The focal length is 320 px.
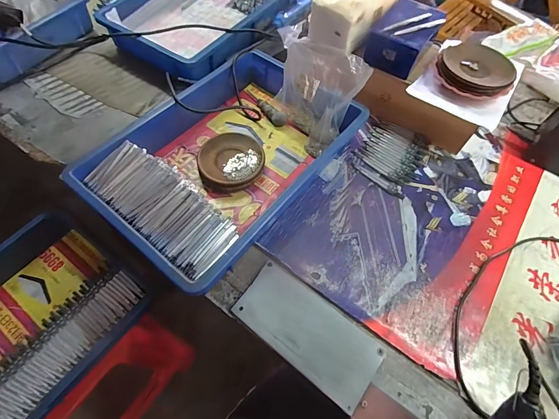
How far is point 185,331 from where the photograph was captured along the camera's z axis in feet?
3.200

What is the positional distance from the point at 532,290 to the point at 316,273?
1.076 feet

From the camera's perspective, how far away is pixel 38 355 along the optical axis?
1.712 feet

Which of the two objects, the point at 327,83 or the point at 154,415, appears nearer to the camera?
the point at 327,83

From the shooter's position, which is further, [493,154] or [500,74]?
[493,154]

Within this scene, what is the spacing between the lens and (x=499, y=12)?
1080mm

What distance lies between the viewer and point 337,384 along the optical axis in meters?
0.408

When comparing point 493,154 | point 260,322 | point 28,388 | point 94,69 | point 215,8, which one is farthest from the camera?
point 215,8

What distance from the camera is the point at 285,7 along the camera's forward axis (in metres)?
0.763

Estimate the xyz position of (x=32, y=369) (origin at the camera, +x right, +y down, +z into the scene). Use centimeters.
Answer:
(-40.0, 25.9, 51.5)

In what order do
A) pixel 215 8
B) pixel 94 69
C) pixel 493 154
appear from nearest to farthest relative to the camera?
pixel 493 154 < pixel 94 69 < pixel 215 8

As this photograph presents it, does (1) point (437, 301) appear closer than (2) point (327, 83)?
Yes

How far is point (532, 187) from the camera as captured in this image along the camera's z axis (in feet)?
1.928

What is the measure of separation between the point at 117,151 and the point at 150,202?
0.108 m

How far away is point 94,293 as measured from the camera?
57.4 cm

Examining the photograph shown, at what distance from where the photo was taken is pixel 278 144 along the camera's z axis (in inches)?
23.99

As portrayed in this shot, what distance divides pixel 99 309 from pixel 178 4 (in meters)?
0.747

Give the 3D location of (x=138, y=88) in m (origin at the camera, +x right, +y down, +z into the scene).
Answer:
(-0.300, -0.257, 0.672)

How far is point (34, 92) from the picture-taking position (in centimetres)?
64.5

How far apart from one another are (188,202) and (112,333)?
256 millimetres

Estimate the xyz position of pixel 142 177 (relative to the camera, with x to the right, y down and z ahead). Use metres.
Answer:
(-0.207, -0.048, 0.479)

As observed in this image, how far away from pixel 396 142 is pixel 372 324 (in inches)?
13.93

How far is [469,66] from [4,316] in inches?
36.75
